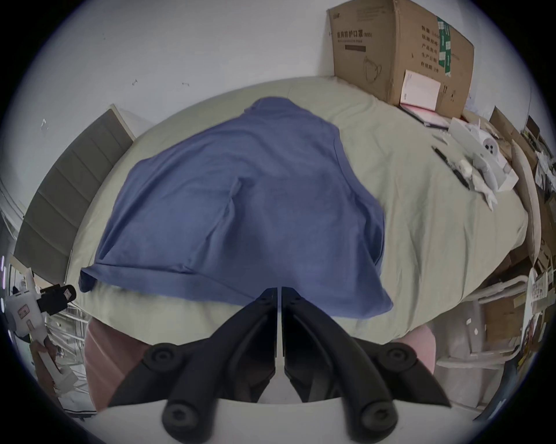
Query: How far is the surface at (188, 322) from where the picture was taken? Answer in cm.
Result: 16.1 cm, roughly.
Query: Determine whether the surface at (376, 335) is positioned at a distance of less than 6 cm from the camera. Reply YES or NO.
Result: NO
Query: Please report the distance between the lens and the surface at (410, 149). Answer in cm.
Result: Roughly 25.8 cm.
Query: For the surface at (340, 173) and the surface at (193, 94), which is farther from the camera?
Result: The surface at (193, 94), by depth.
